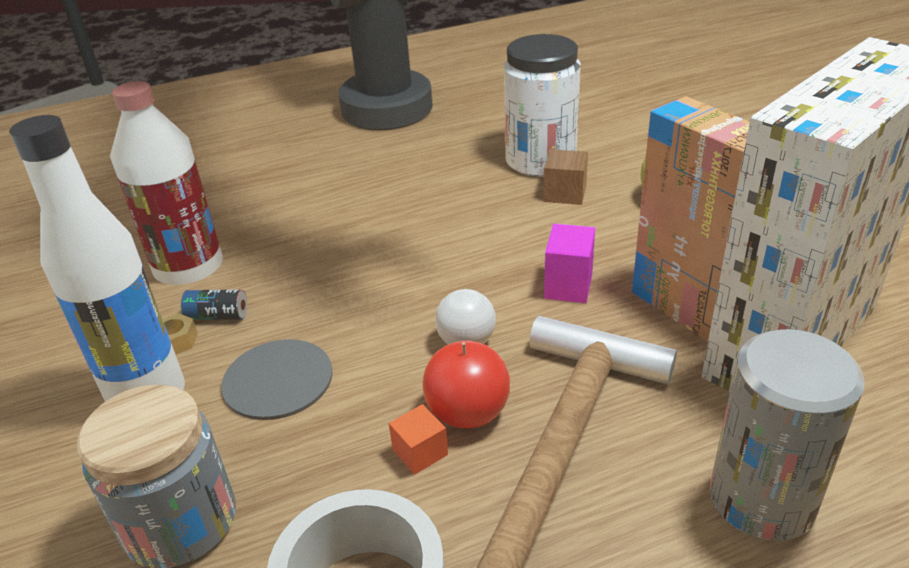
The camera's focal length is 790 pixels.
Distance of the ball at (465, 317) relative to the hammer at (567, 424)? (Unit: meters)
0.121 m
Distance of pixel (210, 495) relative to the battery at (214, 304)? (Unit: meters)
0.228 m
Distance of the box at (817, 206) relative to pixel (386, 197)? (Unit: meters)
0.474 m
Distance of pixel (393, 99) relative to pixel (816, 253)? (Unit: meters)
0.594 m
Distance of pixel (85, 507) relative to pixel (548, 245)? (Unit: meters)
0.400 m
Of the two, the box at (817, 206) and pixel (85, 507), which is closest to the camera?
the box at (817, 206)
Of the hammer at (567, 424) and the battery at (214, 304), which one is farther from the camera?
the battery
Could you check if the ball at (465, 317) is closer to the camera than 0.4 m? Return a boolean.
false
